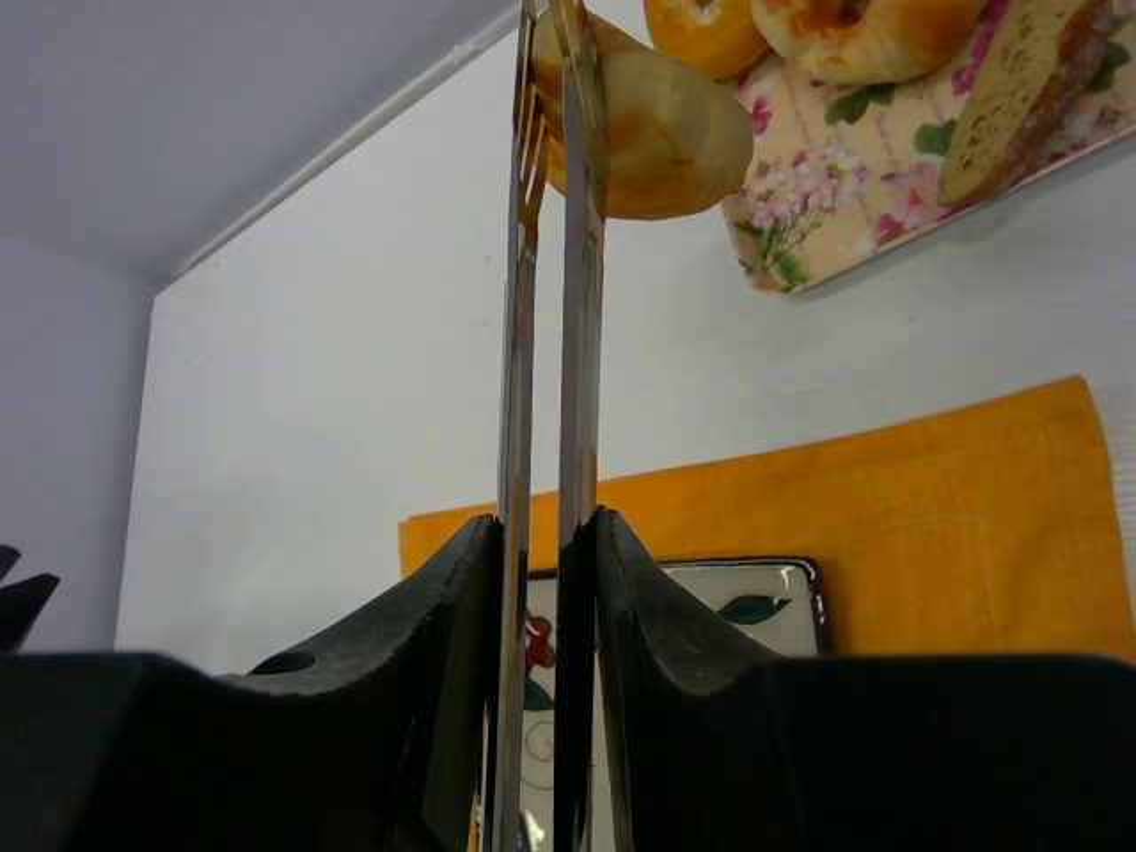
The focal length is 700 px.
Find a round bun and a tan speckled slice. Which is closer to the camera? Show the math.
Round bun: pixel (861, 36), depth ≈ 32.4 cm
Tan speckled slice: pixel (1021, 71), depth ≈ 26.8 cm
Depths: 26.8 < 32.4
Answer: tan speckled slice
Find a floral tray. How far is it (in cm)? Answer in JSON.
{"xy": [835, 205], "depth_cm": 35.0}
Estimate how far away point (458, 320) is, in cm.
52.8
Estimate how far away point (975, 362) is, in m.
0.299
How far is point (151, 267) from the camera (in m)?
0.939
